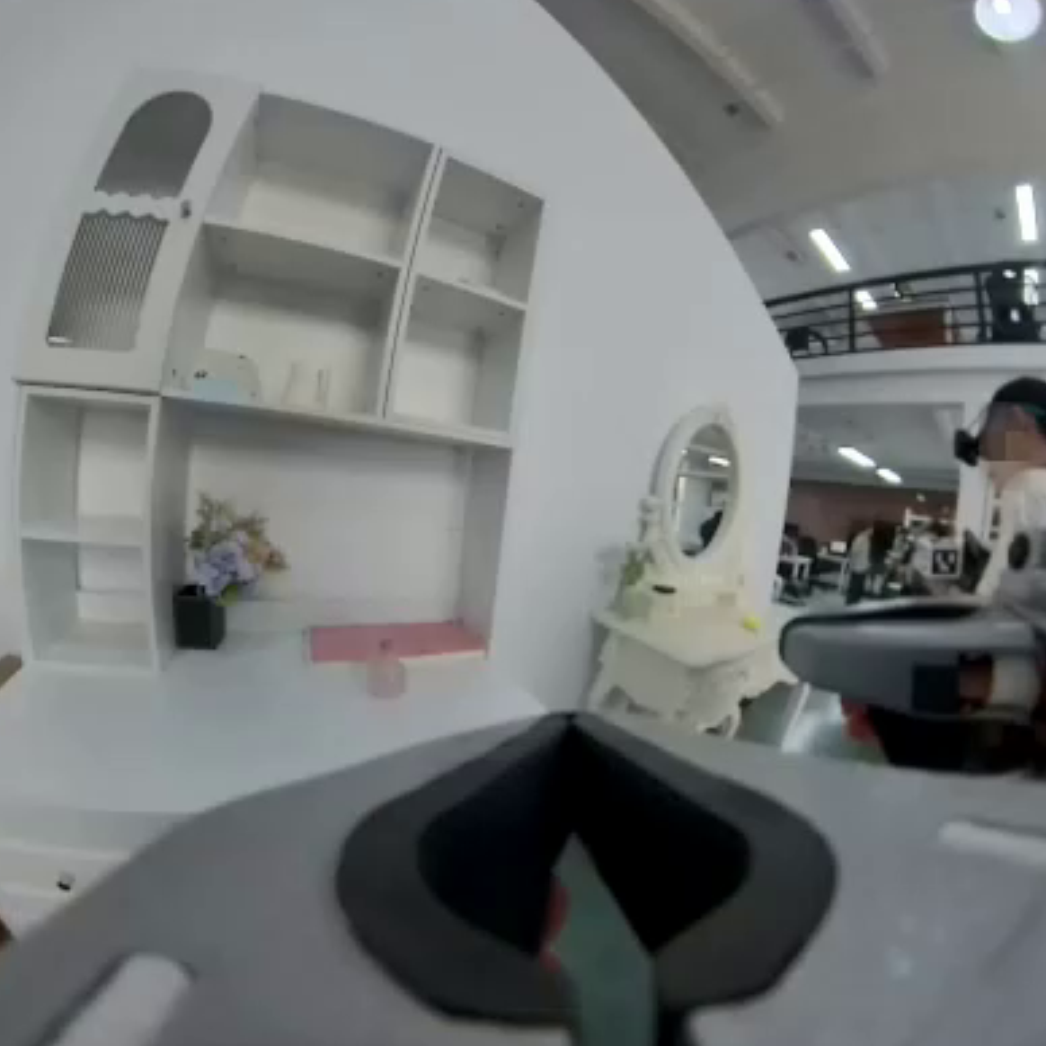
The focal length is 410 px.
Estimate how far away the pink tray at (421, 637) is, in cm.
96.7
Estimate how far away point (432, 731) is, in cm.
65.1
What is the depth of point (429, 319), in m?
0.921
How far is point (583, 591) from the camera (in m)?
1.274
